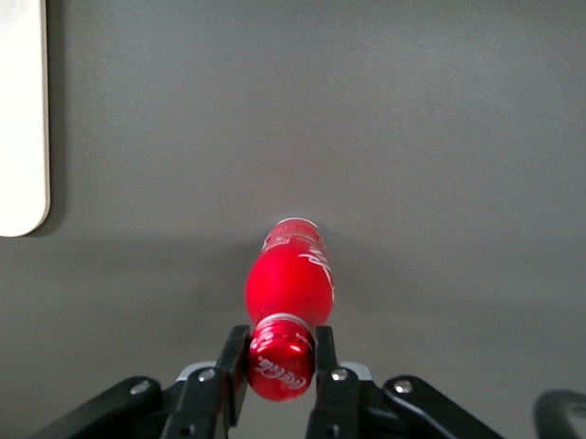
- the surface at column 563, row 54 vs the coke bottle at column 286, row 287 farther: The surface at column 563, row 54.
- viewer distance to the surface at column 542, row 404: 0.332 metres.
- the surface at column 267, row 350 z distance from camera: 0.128 metres.
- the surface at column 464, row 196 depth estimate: 0.303 metres.
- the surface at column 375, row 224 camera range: 0.309 metres.
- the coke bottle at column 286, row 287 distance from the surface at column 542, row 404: 0.319 metres.
